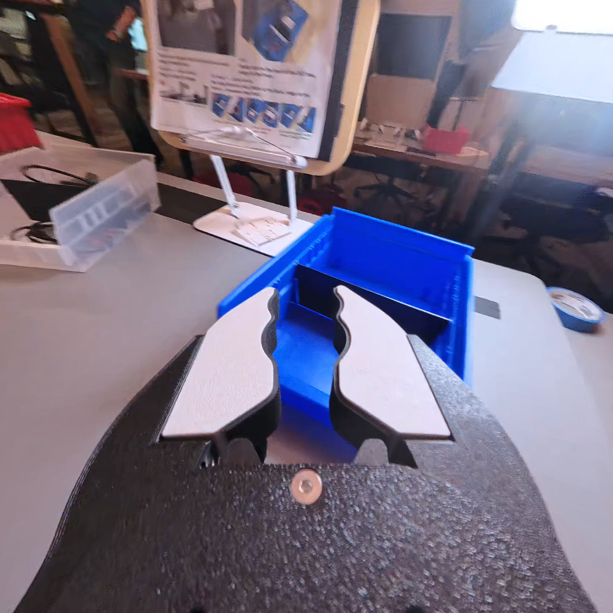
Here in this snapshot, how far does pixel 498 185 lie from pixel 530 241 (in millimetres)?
1732

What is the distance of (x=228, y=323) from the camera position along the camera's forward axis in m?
0.100

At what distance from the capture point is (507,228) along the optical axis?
1.826 meters

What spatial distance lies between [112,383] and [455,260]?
1.515ft

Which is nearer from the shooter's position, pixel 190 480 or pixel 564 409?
pixel 190 480

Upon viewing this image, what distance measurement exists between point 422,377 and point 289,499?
5.0cm

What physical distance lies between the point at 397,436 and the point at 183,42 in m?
0.565

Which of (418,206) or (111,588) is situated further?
(418,206)

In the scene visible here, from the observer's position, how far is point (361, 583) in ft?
0.127

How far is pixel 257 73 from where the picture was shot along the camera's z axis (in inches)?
14.69

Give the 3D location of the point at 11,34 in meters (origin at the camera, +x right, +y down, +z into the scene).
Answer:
(-3.128, -2.878, 2.726)

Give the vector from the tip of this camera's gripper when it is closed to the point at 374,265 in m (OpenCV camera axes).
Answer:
(0.115, -0.061, 0.292)

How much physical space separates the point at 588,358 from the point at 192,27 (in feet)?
2.571

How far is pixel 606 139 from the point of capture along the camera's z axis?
5.035ft

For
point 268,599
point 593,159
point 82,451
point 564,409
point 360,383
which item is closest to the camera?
point 268,599

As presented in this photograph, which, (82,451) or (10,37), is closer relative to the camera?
(82,451)

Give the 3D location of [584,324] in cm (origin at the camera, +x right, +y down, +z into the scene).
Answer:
(48.4, 3.2, 44.8)

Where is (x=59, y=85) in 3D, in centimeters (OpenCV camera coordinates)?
(-248.0, -222.4, 258.3)

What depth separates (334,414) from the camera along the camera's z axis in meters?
0.076

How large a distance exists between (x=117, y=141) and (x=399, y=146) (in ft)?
12.686

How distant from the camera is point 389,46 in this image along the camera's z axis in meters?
1.180

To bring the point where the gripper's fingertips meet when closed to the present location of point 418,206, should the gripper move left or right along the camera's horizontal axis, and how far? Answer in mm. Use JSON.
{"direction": "right", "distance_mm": 1120}

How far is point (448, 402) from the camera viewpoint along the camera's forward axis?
0.230ft

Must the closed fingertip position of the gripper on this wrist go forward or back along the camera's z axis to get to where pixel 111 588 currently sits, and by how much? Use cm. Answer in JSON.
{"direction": "back", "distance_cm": 10.6}

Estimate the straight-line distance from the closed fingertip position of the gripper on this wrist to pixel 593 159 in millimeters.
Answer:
2300

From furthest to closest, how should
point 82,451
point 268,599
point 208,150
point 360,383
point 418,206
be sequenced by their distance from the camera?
point 418,206 > point 208,150 > point 82,451 > point 360,383 > point 268,599

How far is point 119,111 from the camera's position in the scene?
2444mm
